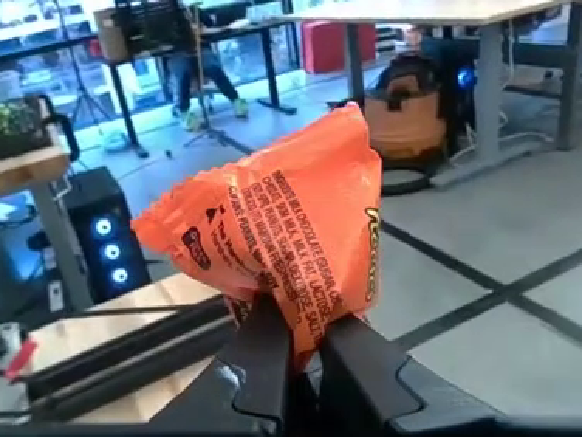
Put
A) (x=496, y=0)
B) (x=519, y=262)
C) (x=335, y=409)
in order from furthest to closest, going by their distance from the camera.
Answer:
(x=496, y=0) → (x=519, y=262) → (x=335, y=409)

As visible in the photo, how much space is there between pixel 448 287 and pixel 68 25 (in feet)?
11.99

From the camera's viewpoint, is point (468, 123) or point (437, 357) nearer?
point (437, 357)

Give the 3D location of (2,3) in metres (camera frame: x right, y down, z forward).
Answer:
(-2.215, -1.645, 3.755)

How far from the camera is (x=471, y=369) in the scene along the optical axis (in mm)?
1572

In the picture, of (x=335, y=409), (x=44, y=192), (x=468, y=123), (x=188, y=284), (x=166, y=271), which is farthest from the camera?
(x=468, y=123)

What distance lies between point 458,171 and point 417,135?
31.3cm

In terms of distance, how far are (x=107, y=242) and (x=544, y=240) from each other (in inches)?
71.01

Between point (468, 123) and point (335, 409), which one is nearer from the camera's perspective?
point (335, 409)

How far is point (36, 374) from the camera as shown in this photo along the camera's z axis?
0.50 metres

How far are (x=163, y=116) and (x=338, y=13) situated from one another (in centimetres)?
212.0

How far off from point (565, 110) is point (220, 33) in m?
2.59

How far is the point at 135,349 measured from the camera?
532mm

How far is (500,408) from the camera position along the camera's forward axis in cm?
142.8

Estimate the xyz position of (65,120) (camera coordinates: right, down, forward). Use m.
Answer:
(-0.770, -0.335, 1.682)

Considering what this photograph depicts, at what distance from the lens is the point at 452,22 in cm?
231.5

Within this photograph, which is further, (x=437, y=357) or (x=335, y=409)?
(x=437, y=357)

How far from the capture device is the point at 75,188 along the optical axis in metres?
2.06

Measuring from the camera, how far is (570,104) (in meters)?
2.88

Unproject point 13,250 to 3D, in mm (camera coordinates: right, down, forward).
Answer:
(-1368, 155, 2384)

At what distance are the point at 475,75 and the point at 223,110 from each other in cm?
238.8

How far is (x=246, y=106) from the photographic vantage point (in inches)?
177.96

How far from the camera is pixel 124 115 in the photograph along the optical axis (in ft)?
14.02
